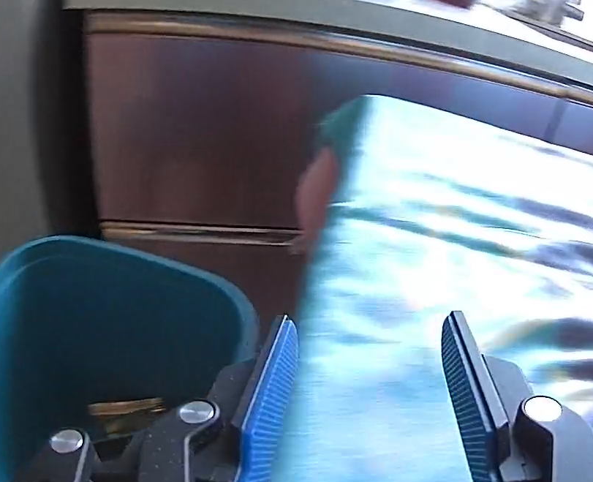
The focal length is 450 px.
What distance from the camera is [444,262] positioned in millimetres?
251

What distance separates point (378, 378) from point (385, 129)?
25.7 cm

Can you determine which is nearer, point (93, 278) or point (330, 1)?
point (93, 278)

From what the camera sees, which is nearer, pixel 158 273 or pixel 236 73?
pixel 158 273

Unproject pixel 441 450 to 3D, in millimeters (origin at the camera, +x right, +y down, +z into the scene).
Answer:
(54, 84, 158)

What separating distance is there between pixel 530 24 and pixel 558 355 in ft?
3.390

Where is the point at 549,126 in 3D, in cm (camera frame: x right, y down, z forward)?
(41.5, -18.9, 64.3)

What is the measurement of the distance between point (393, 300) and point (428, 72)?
0.453 m

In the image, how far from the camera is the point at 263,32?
20.25 inches

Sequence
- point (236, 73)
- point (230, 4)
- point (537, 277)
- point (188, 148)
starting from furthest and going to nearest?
point (188, 148) > point (236, 73) > point (230, 4) > point (537, 277)

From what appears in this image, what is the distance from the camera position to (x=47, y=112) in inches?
19.53

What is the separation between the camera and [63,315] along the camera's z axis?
301mm

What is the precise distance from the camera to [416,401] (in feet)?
0.575

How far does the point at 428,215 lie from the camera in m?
0.284

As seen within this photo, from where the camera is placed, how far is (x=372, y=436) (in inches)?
6.36

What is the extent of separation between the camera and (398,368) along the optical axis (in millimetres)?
188

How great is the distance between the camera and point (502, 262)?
0.846 ft

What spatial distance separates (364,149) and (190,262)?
1.447ft

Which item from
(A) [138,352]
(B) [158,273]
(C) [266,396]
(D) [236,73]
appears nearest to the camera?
(C) [266,396]

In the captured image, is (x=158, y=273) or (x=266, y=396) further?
(x=158, y=273)

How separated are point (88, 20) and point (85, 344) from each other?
39.7 cm

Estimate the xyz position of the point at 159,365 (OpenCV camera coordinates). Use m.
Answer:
(-0.104, 0.092, 0.316)

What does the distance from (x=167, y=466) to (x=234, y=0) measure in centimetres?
53.0
